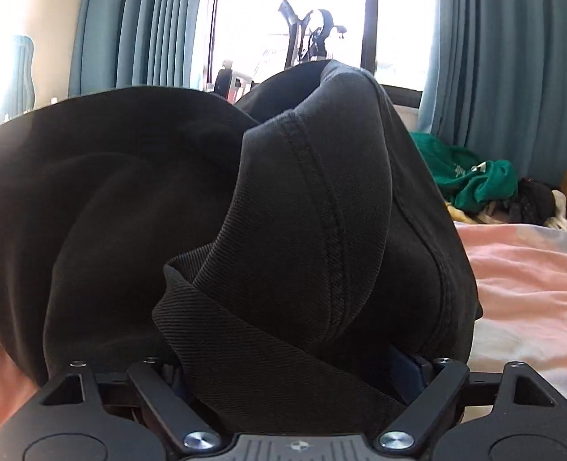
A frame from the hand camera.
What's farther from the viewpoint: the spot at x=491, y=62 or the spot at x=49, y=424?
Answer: The spot at x=491, y=62
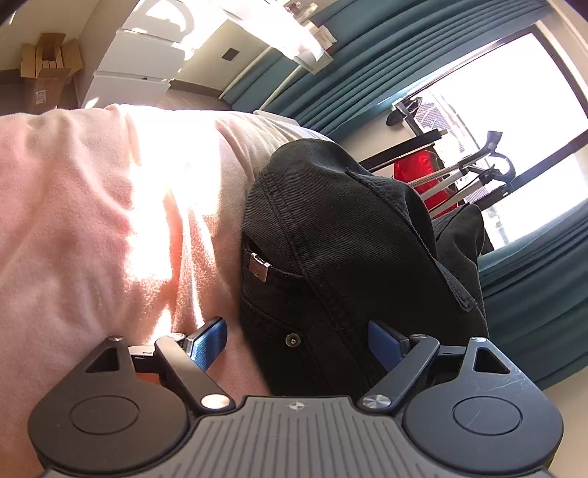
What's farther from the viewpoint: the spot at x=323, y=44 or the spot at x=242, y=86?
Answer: The spot at x=242, y=86
